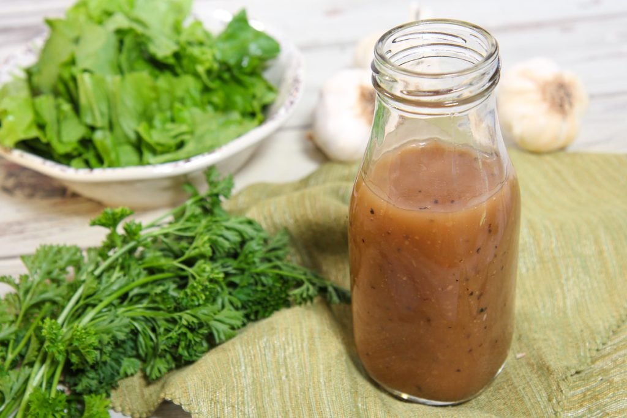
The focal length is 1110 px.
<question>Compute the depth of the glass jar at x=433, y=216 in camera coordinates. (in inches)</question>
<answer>14.9 in or so.</answer>
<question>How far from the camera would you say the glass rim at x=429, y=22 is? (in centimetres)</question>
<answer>The camera is 38.2 cm from the glass rim at x=429, y=22.</answer>
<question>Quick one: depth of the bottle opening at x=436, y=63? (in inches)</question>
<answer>I'd say 15.5 in.</answer>
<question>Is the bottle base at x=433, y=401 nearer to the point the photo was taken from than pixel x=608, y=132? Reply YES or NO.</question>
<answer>YES.</answer>
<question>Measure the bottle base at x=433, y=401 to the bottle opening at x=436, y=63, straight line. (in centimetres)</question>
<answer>About 13.1 cm, straight-line.</answer>
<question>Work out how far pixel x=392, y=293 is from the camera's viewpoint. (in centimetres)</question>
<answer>Around 40.2 cm.</answer>
